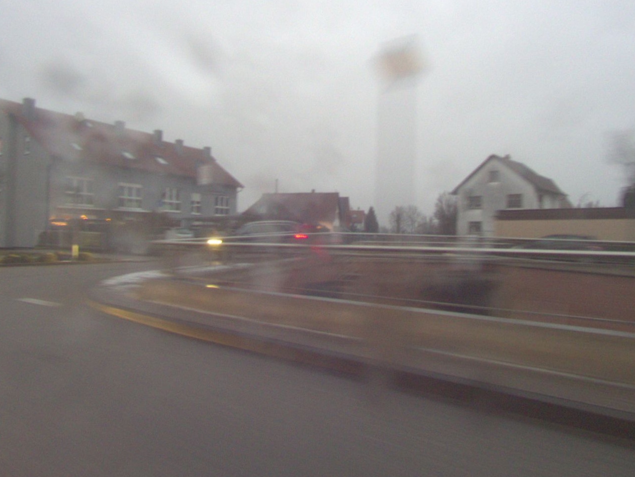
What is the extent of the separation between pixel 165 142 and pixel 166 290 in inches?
1885

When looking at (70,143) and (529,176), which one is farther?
(529,176)

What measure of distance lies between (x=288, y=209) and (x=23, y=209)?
124 feet

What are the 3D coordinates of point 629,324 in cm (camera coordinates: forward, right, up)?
(1410, 857, -227)

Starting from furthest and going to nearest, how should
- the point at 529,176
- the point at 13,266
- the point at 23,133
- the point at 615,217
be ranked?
the point at 529,176 > the point at 23,133 > the point at 615,217 > the point at 13,266

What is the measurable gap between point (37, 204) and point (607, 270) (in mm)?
37869

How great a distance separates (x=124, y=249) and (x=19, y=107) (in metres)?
18.4

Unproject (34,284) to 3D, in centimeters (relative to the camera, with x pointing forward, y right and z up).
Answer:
(1211, -703, -109)

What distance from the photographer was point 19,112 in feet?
119

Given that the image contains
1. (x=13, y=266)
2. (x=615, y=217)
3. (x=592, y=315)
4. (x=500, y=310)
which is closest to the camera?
(x=592, y=315)

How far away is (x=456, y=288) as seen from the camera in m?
5.23

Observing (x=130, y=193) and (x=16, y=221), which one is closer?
(x=16, y=221)

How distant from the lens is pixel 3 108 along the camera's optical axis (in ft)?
117

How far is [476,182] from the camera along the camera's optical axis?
2165 inches

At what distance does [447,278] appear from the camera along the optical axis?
5300 mm

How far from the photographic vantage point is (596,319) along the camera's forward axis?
1487cm

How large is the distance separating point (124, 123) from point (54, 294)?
37139mm

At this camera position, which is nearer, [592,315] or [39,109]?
[592,315]

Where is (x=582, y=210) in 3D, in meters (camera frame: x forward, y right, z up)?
(24.26, 12.67, 1.32)

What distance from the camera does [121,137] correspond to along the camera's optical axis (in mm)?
43372

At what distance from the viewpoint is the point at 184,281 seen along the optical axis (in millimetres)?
8266

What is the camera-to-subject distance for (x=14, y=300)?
9.37m

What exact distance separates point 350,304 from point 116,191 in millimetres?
28831
